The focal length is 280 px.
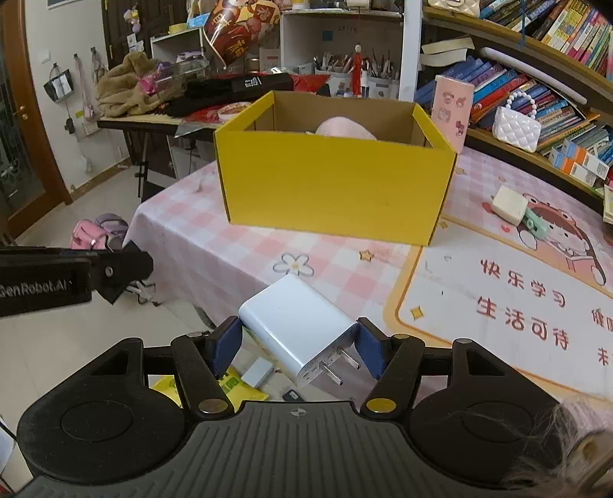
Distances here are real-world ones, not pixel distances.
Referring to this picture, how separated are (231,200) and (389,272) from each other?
7.45 inches

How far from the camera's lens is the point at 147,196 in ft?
4.001

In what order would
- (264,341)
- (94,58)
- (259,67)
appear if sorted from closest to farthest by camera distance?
1. (264,341)
2. (259,67)
3. (94,58)

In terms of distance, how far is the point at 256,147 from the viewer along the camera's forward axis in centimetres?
26.1

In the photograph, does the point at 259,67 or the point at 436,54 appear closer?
the point at 436,54

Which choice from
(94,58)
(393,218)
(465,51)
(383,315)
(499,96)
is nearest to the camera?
(383,315)

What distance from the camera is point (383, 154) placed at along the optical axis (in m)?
0.240

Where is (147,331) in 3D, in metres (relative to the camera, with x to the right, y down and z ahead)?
(-0.620, 0.318, 1.051)

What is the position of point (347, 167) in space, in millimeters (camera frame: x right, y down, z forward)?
(48, -82, 257)

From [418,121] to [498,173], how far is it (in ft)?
0.895

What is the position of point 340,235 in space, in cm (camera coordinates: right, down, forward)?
(5.0, -2.1, 31.9)

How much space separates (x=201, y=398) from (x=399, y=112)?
0.455 m

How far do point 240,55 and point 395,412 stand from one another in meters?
0.964

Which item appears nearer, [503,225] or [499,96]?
[503,225]

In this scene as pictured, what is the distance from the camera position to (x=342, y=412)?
0.055 meters

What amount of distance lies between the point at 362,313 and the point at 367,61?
85.7 centimetres

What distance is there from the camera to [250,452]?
0.142ft

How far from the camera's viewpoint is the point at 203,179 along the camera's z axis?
1.398 feet

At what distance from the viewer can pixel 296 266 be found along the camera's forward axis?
0.287 m

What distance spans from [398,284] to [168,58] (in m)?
1.424

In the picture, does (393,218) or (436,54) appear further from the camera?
(436,54)

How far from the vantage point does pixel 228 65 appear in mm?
739

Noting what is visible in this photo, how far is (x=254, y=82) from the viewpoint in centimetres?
63.9
